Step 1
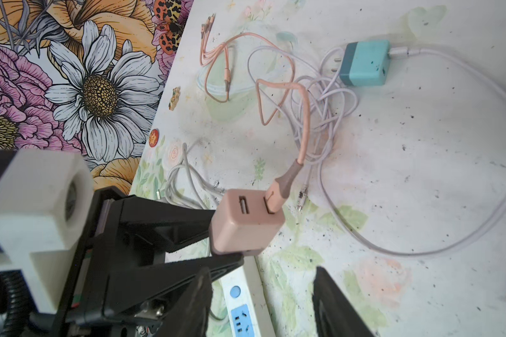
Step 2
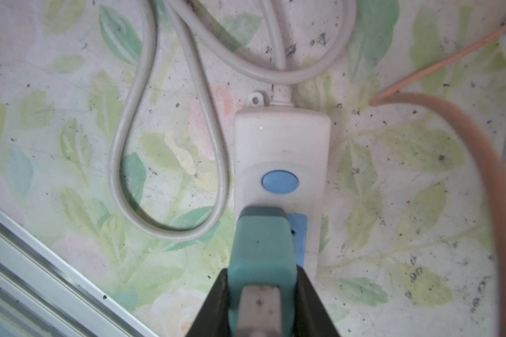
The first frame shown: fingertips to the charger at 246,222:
0.04 meters
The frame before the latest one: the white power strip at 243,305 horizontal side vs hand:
left
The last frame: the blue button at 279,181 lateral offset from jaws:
right: 0.01 meters
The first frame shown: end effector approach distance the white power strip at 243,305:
0.11 meters
